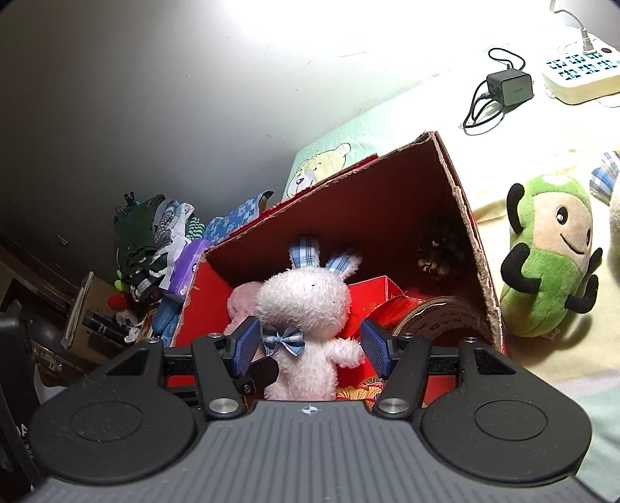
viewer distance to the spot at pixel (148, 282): 27in
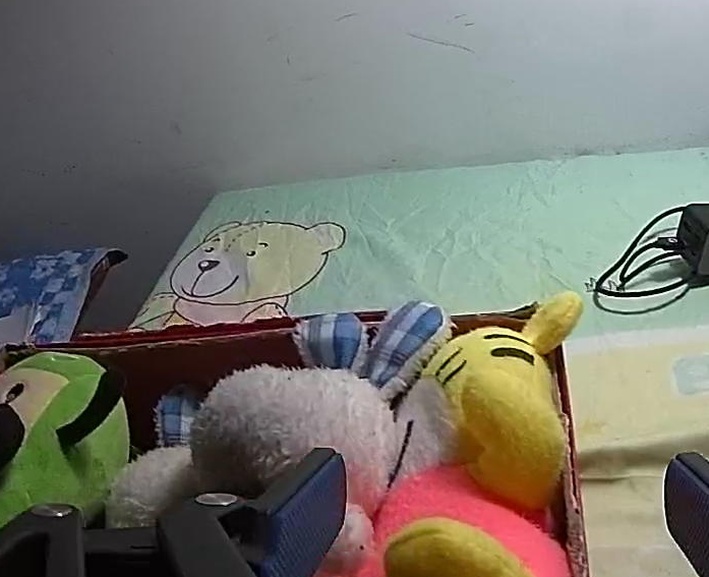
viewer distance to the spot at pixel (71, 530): 3in
